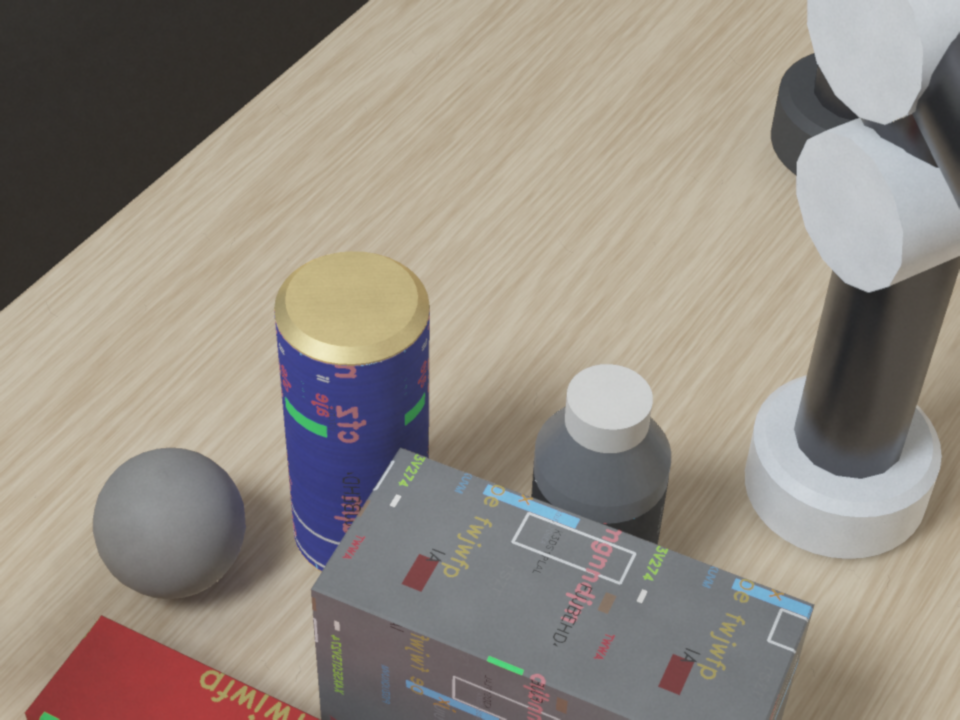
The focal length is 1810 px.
- What depth does the camera see the point at (x=552, y=671) at? A rough figure will do.
- Around 56 cm
- Identify the one closer to the camera: the can at (x=349, y=386) or the point at (x=467, y=120).
- The can at (x=349, y=386)
- Let me know the depth of the ball at (x=169, y=523). A rough figure will do.
- Around 65 cm
- Straight-line distance, the point at (x=467, y=120) to the can at (x=349, y=386)? A rough figure will do.
- Around 30 cm
- Checking: how far is the point at (x=697, y=105) from my camera right now? A rough figure will do.
- Around 89 cm
- Which is nearer to the camera, would you say: the point at (x=130, y=315) or the point at (x=756, y=30)?
- The point at (x=130, y=315)
- Relative to the point at (x=751, y=615), how far back does the point at (x=431, y=283) sit? A rough figure will do.
- Around 23 cm
- Could you work out the distance between the ball at (x=169, y=523) and the point at (x=431, y=283)? A rough figure will do.
- Around 20 cm
